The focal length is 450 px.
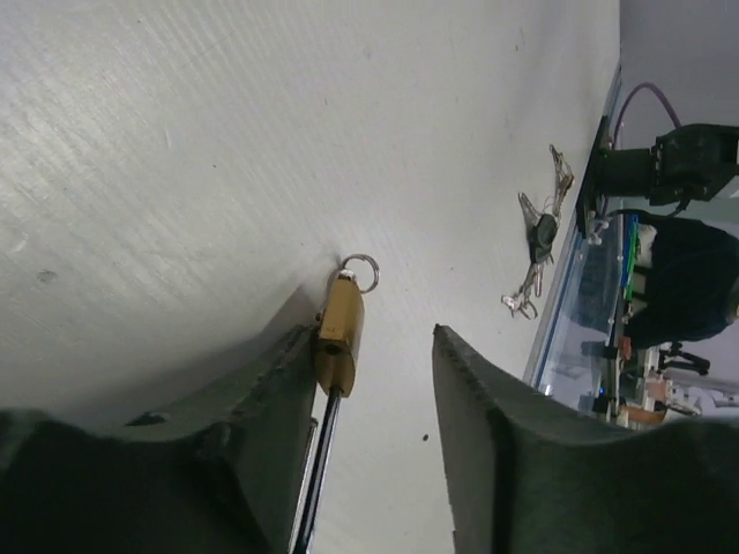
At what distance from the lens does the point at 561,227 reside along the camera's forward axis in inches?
18.57

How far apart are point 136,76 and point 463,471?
10.9 centimetres

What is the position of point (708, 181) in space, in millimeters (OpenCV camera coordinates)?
(387, -114, 512)

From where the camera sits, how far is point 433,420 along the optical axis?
24.4cm

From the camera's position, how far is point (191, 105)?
110 mm

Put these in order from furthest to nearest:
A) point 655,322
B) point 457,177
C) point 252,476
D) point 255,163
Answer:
1. point 655,322
2. point 457,177
3. point 255,163
4. point 252,476

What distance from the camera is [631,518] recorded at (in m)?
0.037

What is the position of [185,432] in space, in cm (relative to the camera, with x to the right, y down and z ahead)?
(-2.6, 2.1, 6.3)

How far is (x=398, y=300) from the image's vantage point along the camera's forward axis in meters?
0.202

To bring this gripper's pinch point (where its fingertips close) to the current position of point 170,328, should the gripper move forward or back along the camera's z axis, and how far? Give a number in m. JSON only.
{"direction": "back", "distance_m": 0.039}

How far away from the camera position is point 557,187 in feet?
1.423

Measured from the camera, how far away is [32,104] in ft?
0.273

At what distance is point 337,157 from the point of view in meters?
0.158

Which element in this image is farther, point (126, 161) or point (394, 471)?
point (394, 471)

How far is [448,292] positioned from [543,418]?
17.4cm

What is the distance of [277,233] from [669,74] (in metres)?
0.888

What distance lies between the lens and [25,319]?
0.280ft

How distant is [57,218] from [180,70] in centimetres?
4.5

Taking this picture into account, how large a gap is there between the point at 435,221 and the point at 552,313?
303 millimetres

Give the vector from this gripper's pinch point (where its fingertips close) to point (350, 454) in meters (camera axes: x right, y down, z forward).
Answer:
(-0.008, 0.051, 0.031)

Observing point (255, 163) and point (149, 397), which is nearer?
point (149, 397)

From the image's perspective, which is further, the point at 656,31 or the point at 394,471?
the point at 656,31

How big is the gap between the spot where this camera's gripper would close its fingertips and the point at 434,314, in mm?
91

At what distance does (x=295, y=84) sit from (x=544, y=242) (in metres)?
0.286

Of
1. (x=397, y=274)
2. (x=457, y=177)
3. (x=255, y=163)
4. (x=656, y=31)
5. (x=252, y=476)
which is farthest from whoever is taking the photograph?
(x=656, y=31)

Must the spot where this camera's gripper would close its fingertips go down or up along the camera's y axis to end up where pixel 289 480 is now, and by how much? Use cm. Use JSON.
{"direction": "down", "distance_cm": 3.0}

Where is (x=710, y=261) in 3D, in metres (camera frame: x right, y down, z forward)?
(1.228, -0.073, 1.614)
